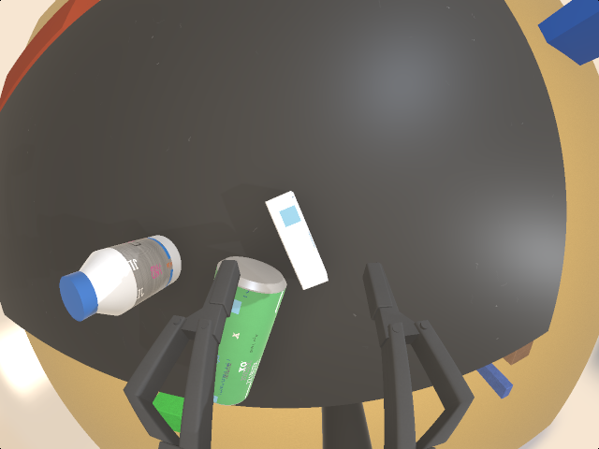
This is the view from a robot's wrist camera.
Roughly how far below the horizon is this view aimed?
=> 83°
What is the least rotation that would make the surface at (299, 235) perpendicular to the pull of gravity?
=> 0°
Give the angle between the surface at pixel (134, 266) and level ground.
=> 90°
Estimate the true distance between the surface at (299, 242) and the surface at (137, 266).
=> 121 mm
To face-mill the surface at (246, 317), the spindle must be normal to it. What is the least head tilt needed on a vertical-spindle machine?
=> 18°
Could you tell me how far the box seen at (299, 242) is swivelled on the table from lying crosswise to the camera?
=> 67°
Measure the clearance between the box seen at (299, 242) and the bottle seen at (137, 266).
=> 99 mm
